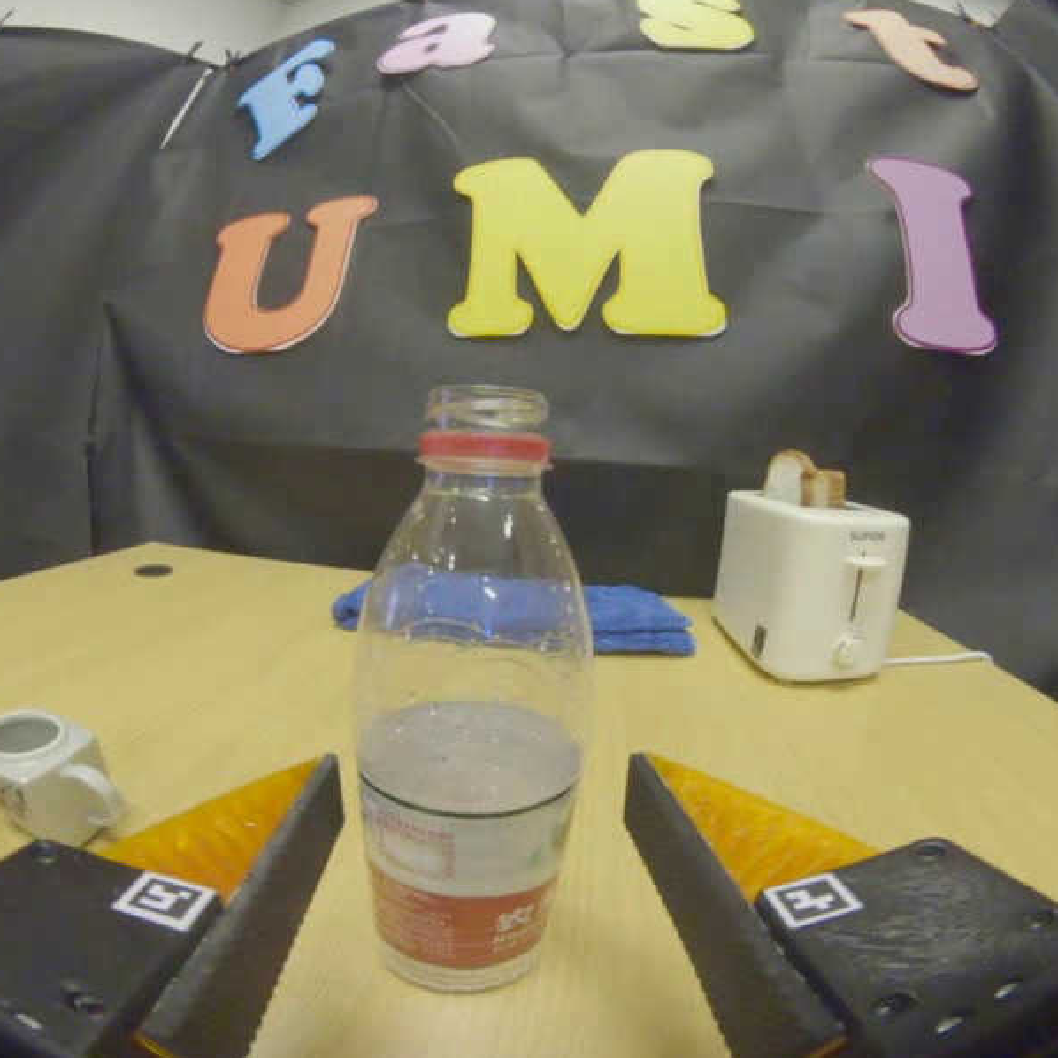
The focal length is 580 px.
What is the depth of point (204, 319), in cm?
90.1
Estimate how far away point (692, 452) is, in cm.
67.9
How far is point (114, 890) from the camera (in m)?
0.064
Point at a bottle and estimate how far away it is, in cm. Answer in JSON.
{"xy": [473, 685], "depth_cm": 12.7}
